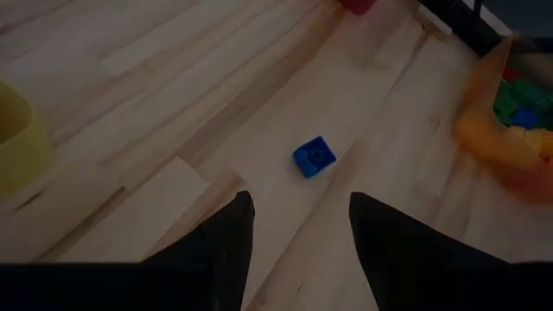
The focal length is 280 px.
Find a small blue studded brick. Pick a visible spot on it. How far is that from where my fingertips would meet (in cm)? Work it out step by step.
Where the fingertips would meet: at (304, 207), depth ≈ 11.0 cm
Small blue studded brick: at (313, 158), depth ≈ 28.9 cm
Ahead = object depth − fingertip depth = 28.9 − 11.0 = 17.9 cm
Right of the fingertips ≈ 2.6 cm
Down from the fingertips ≈ -1.9 cm
Straight-line distance = √(ahead² + right² + down²) = √(17.9² + 2.6² + (-1.9)²) = 18.2 cm
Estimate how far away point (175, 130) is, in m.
0.270
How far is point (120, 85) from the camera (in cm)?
26.7
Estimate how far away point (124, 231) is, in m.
0.224
